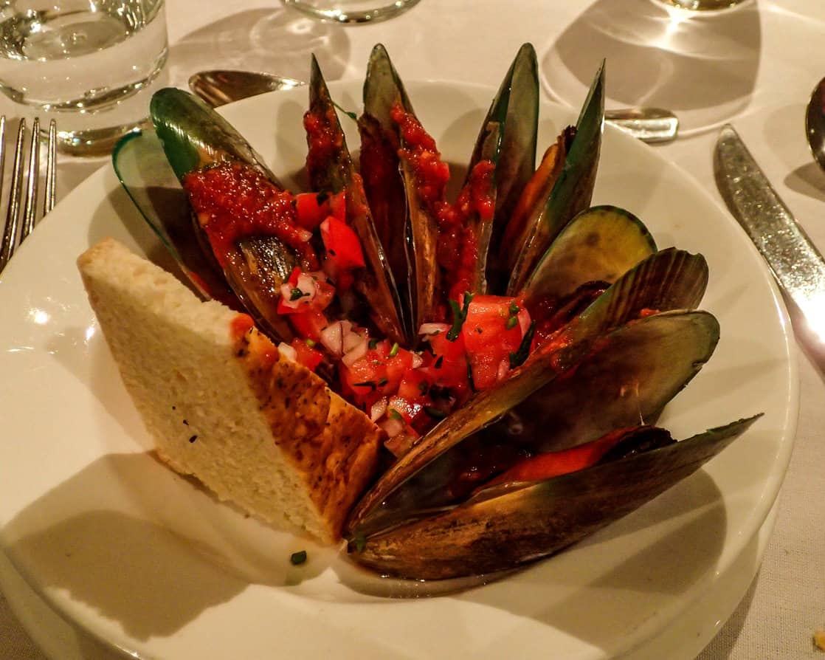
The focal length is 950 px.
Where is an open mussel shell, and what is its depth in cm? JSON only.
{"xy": [533, 514], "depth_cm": 21.5}
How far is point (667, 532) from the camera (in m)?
0.224
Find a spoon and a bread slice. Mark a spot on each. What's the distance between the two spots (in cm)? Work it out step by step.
Spoon: at (271, 83), depth: about 38.7 cm
Bread slice: at (229, 398), depth: about 23.0 cm
Gap across the image: about 11.8 cm
Depth gap = 38.7 - 23.0 = 15.7 cm
Distance = sqrt(gap across the image^2 + depth gap^2) = sqrt(11.8^2 + 15.7^2) = 19.6 cm
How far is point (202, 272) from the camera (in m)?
0.298
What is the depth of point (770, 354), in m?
0.252
